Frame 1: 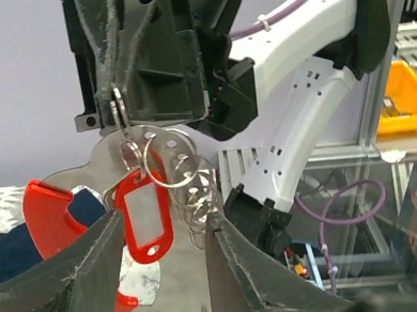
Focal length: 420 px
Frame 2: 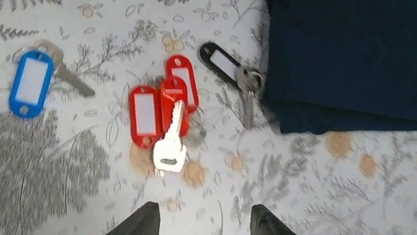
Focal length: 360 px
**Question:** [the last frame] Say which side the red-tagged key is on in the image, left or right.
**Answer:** left

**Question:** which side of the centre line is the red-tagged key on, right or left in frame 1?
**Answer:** left

